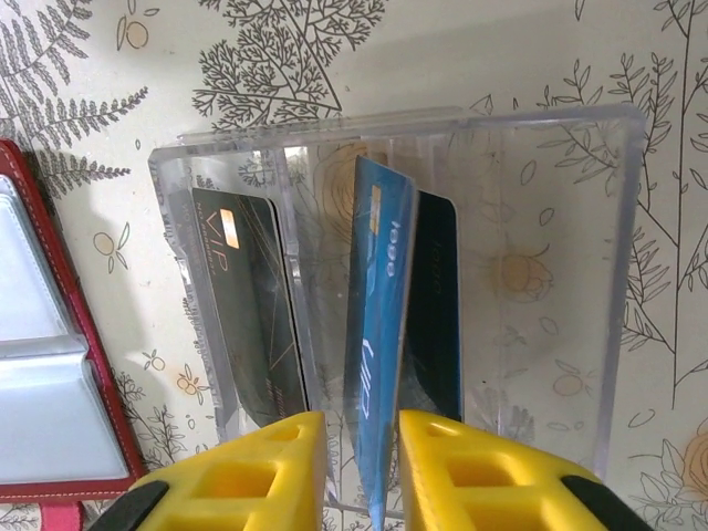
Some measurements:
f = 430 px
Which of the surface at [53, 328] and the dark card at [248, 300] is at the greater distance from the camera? surface at [53, 328]
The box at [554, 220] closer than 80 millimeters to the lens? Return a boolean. False
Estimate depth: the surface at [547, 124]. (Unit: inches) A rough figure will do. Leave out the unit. 5
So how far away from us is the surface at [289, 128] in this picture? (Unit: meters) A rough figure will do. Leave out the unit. 0.14
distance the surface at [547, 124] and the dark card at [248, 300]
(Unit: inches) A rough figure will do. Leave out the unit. 4
